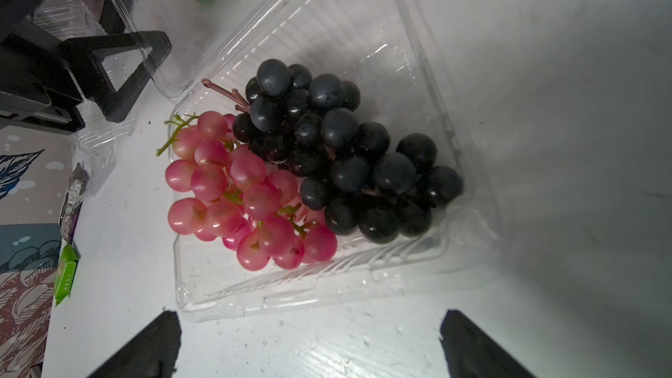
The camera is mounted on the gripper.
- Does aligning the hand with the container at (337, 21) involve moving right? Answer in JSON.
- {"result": true}
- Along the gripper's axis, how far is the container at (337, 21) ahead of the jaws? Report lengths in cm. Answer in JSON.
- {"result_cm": 14.2}
